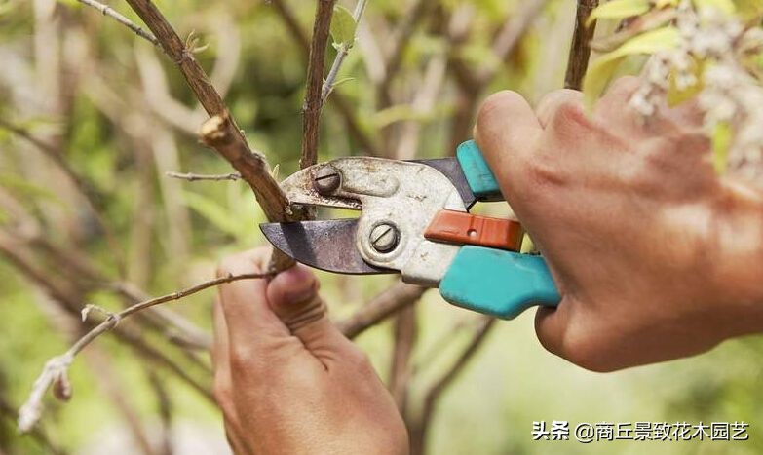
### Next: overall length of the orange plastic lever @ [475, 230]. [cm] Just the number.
3.2

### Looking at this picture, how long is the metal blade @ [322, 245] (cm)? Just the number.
5.2

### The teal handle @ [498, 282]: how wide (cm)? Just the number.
2.2

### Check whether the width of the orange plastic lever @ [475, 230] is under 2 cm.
yes

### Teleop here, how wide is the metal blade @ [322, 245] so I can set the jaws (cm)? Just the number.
1.8

